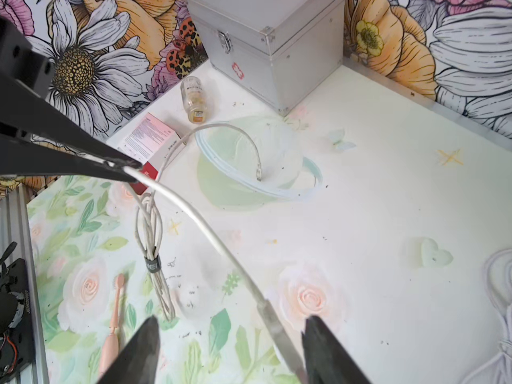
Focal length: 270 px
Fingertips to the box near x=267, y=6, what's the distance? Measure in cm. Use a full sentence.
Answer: Measured from the fingertips, the box near x=267, y=6 is 43.3 cm away.
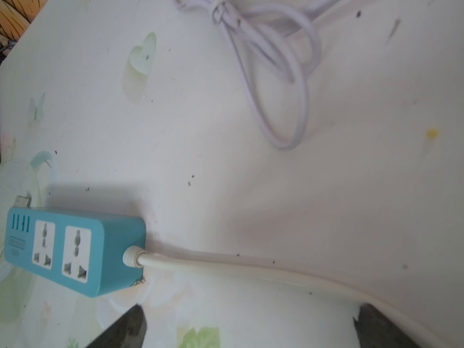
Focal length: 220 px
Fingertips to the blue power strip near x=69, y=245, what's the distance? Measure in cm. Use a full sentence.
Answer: Measured from the fingertips, the blue power strip near x=69, y=245 is 15.0 cm away.
